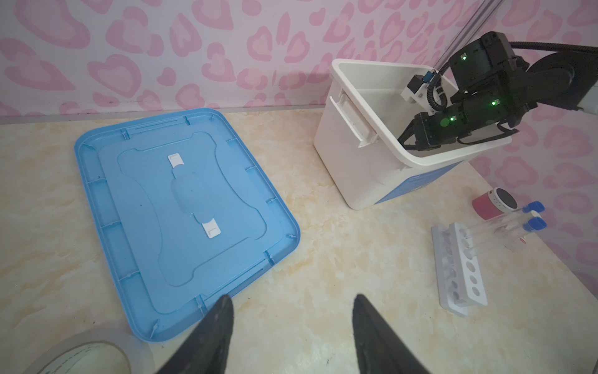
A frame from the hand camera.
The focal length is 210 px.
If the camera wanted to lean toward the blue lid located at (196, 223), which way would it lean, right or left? Left
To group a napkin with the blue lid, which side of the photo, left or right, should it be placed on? Left
